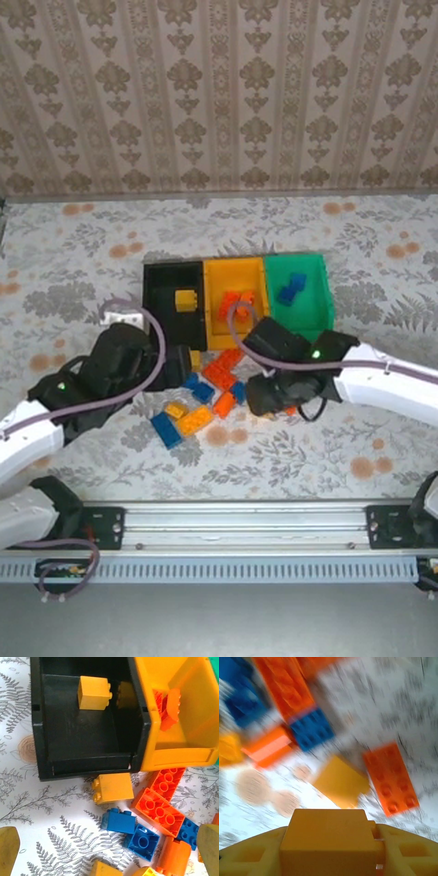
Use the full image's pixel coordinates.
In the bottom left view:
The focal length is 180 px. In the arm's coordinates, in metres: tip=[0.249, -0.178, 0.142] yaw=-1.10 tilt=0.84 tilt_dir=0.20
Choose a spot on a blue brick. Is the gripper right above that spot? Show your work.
Blue brick: pixel (117, 820)
Spot straight below the gripper: (76, 834)
Gap right in the picture ≈ 0.041 m
Gap up in the picture ≈ 0.014 m
Picture right, in the arm's axes = (cos(yaw), sin(yaw)) = (cos(-1.10), sin(-1.10)) = (0.454, -0.891)
Picture up, in the arm's axes = (-sin(yaw), cos(yaw)) = (0.891, 0.454)
Move = gap right × picture right + gap up × picture up = 0.041 × (0.454, -0.891) + 0.014 × (0.891, 0.454) = (0.031, -0.030) m
Target = tip + move = (0.249, -0.178) + (0.031, -0.030) = (0.280, -0.208) m
Distance to move = √(0.031² + (-0.030)²) = 0.043 m
Lined up (within 0.02 m)? 0.043 ≥ 0.02, so no
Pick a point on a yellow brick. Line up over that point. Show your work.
Yellow brick: pixel (113, 788)
Spot straight below the gripper: (76, 834)
Gap right in the picture ≈ 0.036 m
Gap up in the picture ≈ 0.049 m
Picture right, in the arm's axes = (cos(yaw), sin(yaw)) = (cos(-1.10), sin(-1.10)) = (0.454, -0.891)
Picture up, in the arm's axes = (-sin(yaw), cos(yaw)) = (0.891, 0.454)
Move = gap right × picture right + gap up × picture up = 0.036 × (0.454, -0.891) + 0.049 × (0.891, 0.454) = (0.060, -0.010) m
Target = tip + move = (0.249, -0.178) + (0.060, -0.010) = (0.309, -0.188) m
Distance to move = √(0.060² + (-0.010)²) = 0.061 m
Lined up before the move (within 0.02 m)? 0.061 ≥ 0.02, so no
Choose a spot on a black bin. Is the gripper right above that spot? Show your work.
Black bin: pixel (38, 740)
Spot straight below the gripper: (76, 834)
Gap right in the picture ≈ -0.048 m
Gap up in the picture ≈ 0.083 m
Picture right, in the arm's axes = (cos(yaw), sin(yaw)) = (cos(-1.10), sin(-1.10)) = (0.454, -0.891)
Picture up, in the arm's axes = (-sin(yaw), cos(yaw)) = (0.891, 0.454)
Move = gap right × picture right + gap up × picture up = -0.048 × (0.454, -0.891) + 0.083 × (0.891, 0.454) = (0.052, 0.080) m
Target = tip + move = (0.249, -0.178) + (0.052, 0.080) = (0.301, -0.098) m
Distance to move = √(0.052² + 0.080²) = 0.095 m
Lined up (within 0.02 m)? 0.095 ≥ 0.02, so no
